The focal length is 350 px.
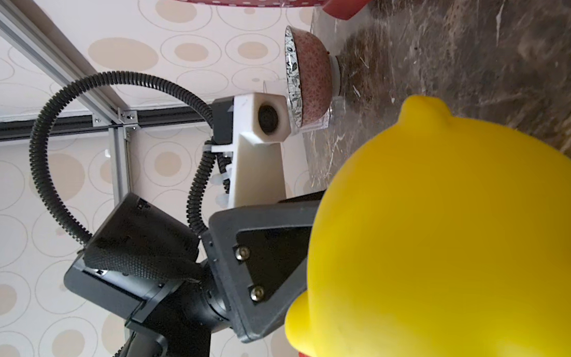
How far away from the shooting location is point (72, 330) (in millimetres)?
838

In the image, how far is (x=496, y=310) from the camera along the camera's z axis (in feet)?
0.22

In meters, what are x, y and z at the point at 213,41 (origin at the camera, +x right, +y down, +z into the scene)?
(-0.124, -0.236, 0.701)

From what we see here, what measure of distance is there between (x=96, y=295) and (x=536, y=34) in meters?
0.30

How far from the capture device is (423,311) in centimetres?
7.4

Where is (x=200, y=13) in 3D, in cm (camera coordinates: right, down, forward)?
(-13.0, -25.2, 62.7)

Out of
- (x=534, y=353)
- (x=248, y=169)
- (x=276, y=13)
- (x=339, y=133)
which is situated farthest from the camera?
(x=276, y=13)

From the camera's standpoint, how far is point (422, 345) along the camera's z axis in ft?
0.24

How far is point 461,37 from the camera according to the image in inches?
6.98

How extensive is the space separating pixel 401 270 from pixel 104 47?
73.3cm

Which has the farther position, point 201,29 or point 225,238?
point 201,29

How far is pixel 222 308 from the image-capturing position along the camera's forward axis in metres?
0.27

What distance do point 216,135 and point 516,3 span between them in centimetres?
19.9

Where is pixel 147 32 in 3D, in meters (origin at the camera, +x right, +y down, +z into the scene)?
(-0.222, -0.229, 0.663)

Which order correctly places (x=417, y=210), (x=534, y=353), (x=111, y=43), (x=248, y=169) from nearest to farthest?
(x=534, y=353), (x=417, y=210), (x=248, y=169), (x=111, y=43)

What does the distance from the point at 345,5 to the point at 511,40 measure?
0.574 feet

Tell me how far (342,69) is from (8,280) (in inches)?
32.43

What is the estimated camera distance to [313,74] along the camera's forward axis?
410mm

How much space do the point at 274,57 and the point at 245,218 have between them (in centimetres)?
62.8

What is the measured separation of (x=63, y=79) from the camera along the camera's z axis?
27.57 inches

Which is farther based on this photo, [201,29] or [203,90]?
[203,90]

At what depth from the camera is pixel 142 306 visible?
27.7 centimetres

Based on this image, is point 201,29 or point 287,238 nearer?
point 287,238
